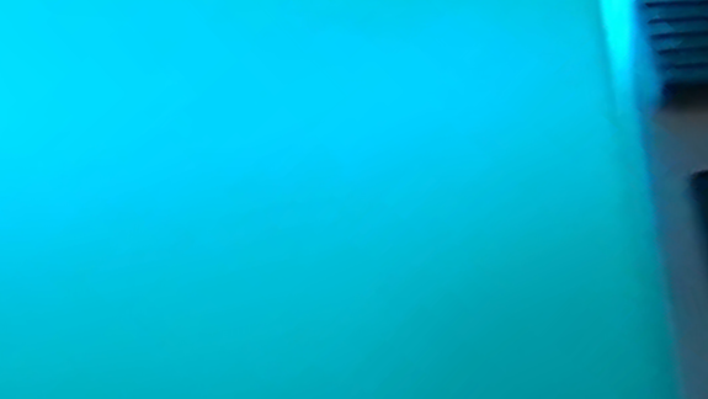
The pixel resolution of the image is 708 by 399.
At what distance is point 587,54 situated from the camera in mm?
959

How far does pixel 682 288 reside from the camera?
0.734m

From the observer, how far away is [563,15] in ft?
3.237

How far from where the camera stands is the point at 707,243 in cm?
74.4

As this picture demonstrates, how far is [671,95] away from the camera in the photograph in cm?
86.7

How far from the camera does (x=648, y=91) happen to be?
879 mm

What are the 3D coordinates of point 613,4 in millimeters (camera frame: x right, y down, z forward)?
(245, -184, 933)

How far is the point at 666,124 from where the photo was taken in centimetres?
86.4

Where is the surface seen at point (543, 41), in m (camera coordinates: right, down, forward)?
(0.192, -0.160, 1.005)

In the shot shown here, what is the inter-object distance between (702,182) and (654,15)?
0.606ft

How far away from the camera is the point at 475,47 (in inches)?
41.28

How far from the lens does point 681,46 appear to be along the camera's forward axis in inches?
34.07

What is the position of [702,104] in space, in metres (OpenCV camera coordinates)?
(0.304, -0.083, 0.865)
